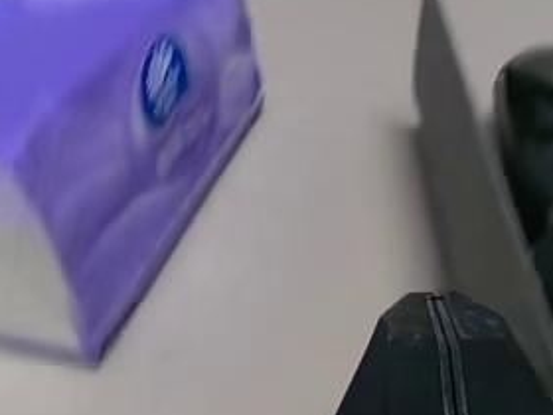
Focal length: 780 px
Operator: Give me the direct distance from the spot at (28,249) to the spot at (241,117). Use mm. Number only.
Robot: 98
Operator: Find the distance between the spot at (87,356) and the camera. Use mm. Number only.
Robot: 198
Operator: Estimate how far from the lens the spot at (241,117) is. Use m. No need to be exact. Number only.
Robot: 0.26
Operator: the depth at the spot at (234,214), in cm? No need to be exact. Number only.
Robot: 24
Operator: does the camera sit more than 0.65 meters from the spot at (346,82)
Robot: No.
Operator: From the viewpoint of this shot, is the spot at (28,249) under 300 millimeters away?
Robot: Yes.
